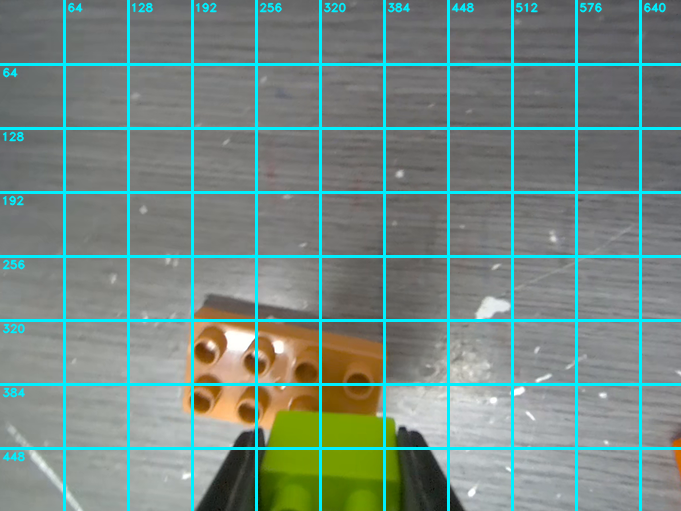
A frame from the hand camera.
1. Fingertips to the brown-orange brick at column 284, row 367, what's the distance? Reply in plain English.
Distance from the fingertips to the brown-orange brick at column 284, row 367: 3.1 cm.
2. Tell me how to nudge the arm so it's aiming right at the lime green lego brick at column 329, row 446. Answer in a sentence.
To point right at the lime green lego brick at column 329, row 446, I need to shift 0.3 cm to the left and 1.0 cm up.
